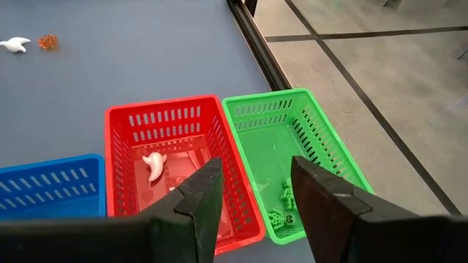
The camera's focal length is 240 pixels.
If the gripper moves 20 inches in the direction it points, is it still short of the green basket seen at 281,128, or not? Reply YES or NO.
NO

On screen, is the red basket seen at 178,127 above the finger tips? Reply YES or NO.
YES

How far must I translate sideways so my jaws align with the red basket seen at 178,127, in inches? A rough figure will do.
3 inches to the left

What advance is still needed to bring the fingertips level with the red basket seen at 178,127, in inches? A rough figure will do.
6 inches

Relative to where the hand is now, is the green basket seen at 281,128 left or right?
Right

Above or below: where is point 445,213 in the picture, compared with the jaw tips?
Below

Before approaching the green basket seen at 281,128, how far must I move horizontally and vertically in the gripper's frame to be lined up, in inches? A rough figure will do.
2 inches to the right and 2 inches down

